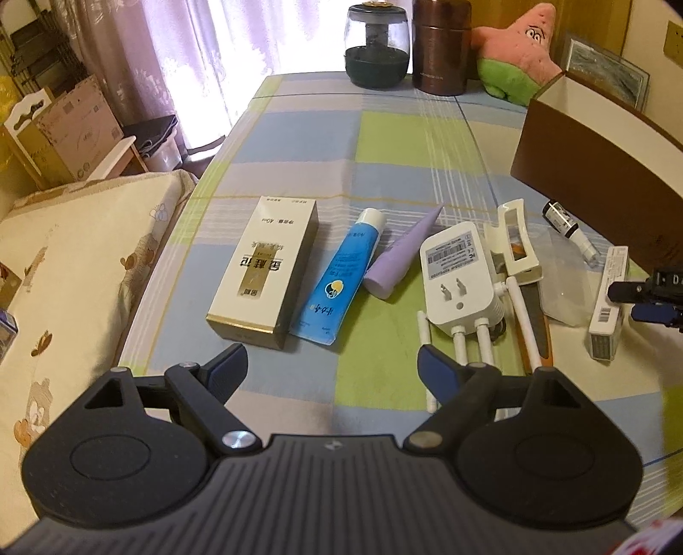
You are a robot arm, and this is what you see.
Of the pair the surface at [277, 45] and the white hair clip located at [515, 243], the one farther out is the surface at [277, 45].
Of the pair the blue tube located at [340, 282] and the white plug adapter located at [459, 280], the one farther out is the blue tube.
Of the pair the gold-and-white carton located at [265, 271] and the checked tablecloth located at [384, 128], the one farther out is the checked tablecloth.
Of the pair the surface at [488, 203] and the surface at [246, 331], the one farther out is the surface at [488, 203].
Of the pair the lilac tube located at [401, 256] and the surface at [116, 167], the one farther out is the surface at [116, 167].
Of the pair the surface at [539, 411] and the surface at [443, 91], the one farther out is the surface at [443, 91].
